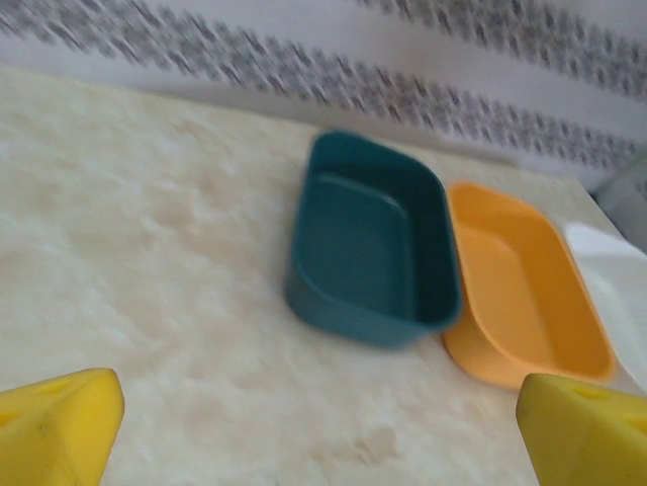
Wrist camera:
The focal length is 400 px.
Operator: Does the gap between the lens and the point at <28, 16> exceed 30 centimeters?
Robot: Yes.
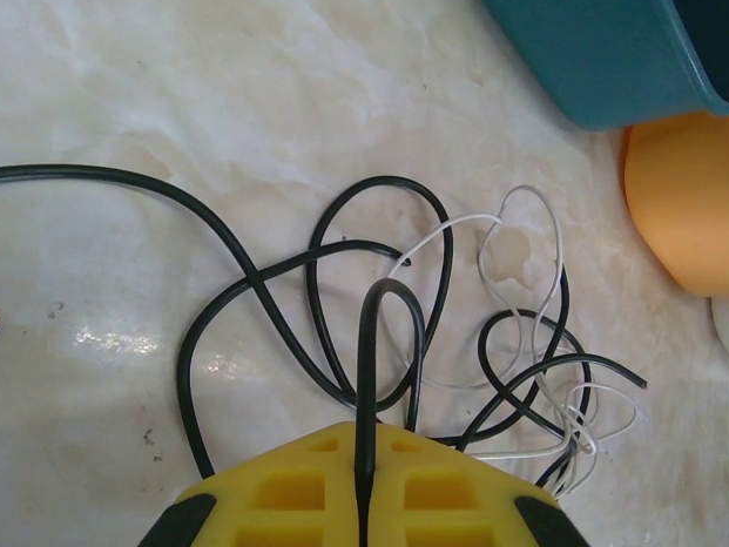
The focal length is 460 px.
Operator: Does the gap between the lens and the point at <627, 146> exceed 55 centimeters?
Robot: No.
